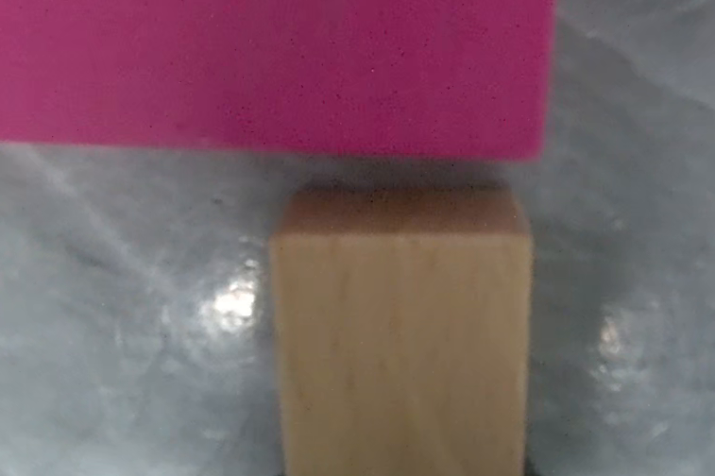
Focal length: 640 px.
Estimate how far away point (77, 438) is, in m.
0.095
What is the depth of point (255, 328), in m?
0.089
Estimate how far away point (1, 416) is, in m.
0.095
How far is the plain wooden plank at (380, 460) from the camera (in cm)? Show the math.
Real size ≈ 2.8 cm
Edges: (285, 460), (523, 460)
Size in the image = 523 − 285 = 238 px
Distance from the camera = focal length × real size ÷ size in the image = 640 × 2.8 ÷ 238 = 7.5 cm
